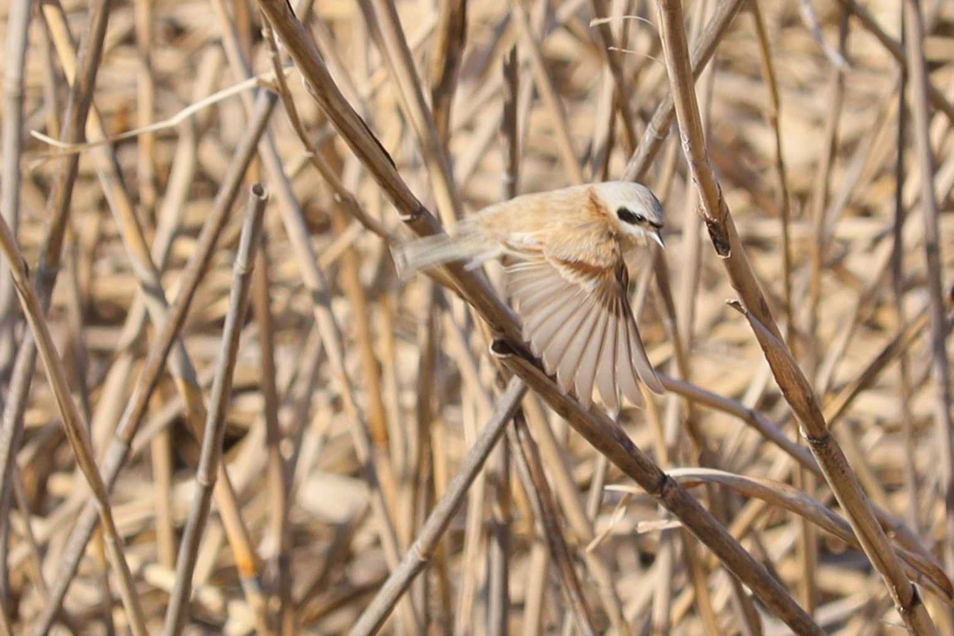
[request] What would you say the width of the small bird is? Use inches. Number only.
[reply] 3.9
